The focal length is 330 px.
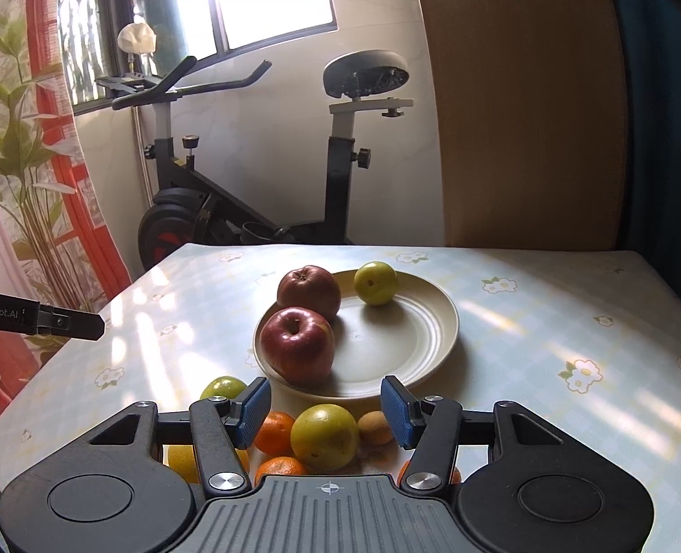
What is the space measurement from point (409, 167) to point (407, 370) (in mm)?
909

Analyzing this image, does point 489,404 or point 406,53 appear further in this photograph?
point 406,53

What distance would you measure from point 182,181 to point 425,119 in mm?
792

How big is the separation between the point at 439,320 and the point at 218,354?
0.23 meters

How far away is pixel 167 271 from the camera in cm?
57.2

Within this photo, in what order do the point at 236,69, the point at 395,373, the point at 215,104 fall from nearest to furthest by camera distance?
1. the point at 395,373
2. the point at 236,69
3. the point at 215,104

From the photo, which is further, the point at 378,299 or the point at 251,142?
the point at 251,142

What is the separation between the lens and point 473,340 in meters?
0.30

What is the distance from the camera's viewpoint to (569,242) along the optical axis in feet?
1.48

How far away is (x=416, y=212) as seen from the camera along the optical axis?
112.1 centimetres

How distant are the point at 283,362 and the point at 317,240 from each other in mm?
709

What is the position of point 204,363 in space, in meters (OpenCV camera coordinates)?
(-0.144, 0.091, 0.327)

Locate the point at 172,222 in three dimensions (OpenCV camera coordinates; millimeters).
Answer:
(-557, -189, 1015)

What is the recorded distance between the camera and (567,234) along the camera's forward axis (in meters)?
0.45

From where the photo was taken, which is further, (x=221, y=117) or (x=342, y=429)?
(x=221, y=117)

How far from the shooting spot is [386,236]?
1190mm

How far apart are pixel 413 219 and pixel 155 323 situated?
0.92m

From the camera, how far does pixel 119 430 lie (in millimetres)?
67

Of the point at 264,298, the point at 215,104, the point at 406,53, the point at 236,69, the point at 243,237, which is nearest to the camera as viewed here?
the point at 264,298

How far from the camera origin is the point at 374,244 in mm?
1216

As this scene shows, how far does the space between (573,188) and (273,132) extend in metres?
0.98

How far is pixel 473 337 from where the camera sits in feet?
1.01

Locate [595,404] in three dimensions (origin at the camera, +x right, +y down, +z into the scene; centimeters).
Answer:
(21.2, 9.9, 20.1)
